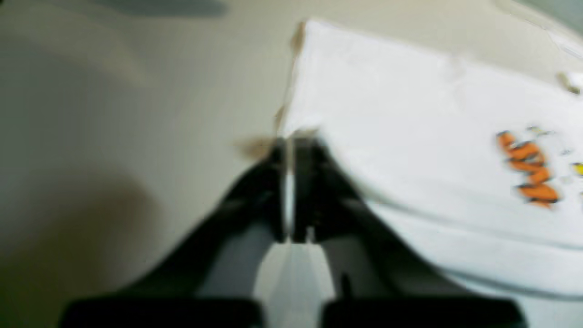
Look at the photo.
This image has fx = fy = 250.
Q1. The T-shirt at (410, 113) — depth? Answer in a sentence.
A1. The T-shirt at (410, 113) lies at roughly 10.6 in from the camera.

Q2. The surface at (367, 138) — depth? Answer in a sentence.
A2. The surface at (367, 138) lies at roughly 9.6 in from the camera.

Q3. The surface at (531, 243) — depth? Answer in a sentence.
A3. The surface at (531, 243) lies at roughly 8.6 in from the camera.

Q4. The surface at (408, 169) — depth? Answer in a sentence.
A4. The surface at (408, 169) lies at roughly 9.2 in from the camera.

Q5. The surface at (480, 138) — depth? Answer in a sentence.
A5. The surface at (480, 138) lies at roughly 10.4 in from the camera.

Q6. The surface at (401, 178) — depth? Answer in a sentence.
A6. The surface at (401, 178) lies at roughly 9.0 in from the camera.

